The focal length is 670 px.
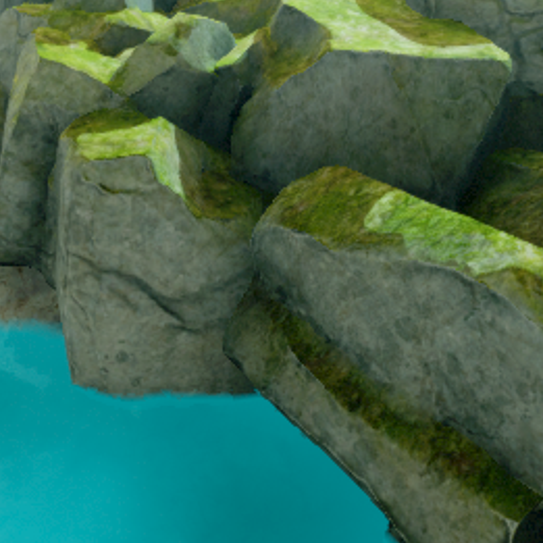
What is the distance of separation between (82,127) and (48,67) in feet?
5.86

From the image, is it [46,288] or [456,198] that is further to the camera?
[46,288]

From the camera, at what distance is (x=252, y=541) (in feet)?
37.9

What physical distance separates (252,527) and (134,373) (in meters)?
3.16

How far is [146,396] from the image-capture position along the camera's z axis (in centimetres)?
1205

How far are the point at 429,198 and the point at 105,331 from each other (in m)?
5.86

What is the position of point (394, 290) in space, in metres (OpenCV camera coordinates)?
(1.66, 0.20, 9.13)

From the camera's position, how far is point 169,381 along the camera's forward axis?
472 inches

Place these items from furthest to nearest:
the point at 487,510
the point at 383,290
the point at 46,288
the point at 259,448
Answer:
the point at 46,288
the point at 259,448
the point at 383,290
the point at 487,510

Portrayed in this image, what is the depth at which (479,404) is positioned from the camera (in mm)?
8531

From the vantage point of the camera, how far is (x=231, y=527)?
11.7 m

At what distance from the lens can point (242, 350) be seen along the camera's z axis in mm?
11349

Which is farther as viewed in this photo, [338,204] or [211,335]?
[211,335]

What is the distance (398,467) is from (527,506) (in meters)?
1.61

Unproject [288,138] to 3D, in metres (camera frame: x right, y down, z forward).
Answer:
(0.31, -2.51, 12.12)

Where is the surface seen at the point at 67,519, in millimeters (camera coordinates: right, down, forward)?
(-2998, 3533, 10669)

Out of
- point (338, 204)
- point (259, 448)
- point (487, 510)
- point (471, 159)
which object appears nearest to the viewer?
point (487, 510)

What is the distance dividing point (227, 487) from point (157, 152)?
581cm

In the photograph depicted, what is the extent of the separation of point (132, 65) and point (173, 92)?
0.93m

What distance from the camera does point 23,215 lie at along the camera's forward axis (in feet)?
42.2

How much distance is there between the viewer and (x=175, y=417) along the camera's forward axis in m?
12.8

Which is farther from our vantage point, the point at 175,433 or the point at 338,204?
the point at 175,433

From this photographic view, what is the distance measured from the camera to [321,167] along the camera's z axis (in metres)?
11.9
